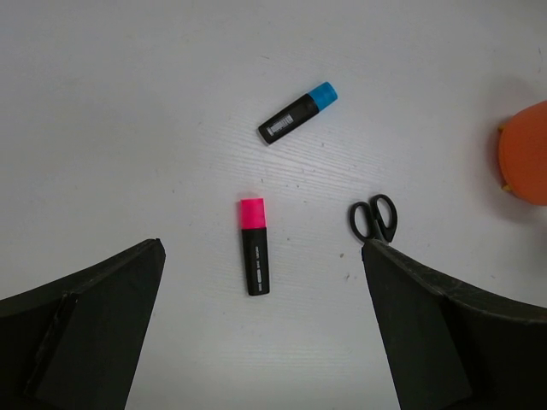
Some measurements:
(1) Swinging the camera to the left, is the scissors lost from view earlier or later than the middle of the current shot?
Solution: Earlier.
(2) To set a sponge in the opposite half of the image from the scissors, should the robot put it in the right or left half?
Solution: Left.
